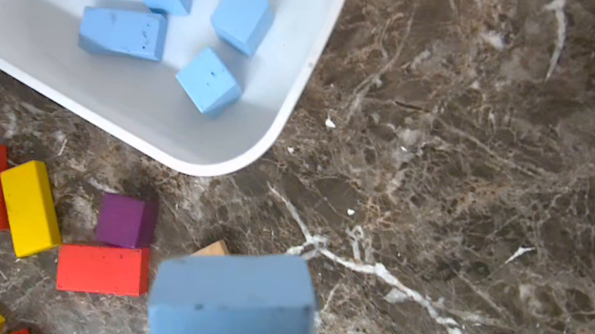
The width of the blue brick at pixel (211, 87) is 1.2 inches.
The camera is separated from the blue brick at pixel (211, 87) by 11.1 inches.
